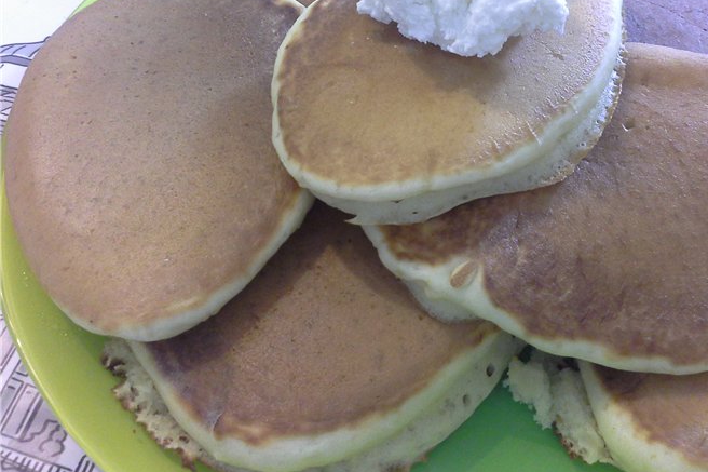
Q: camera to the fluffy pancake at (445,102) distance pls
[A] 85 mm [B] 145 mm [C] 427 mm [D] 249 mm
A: [D]
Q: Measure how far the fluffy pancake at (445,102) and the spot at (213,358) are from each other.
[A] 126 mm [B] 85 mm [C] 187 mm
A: [B]
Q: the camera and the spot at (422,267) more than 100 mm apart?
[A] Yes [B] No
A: [A]
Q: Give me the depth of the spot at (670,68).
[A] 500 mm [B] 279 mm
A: [B]
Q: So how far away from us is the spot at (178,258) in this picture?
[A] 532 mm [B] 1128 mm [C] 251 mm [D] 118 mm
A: [C]
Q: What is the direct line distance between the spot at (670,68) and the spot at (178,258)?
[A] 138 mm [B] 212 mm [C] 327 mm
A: [A]
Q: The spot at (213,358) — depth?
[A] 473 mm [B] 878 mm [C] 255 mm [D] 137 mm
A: [C]
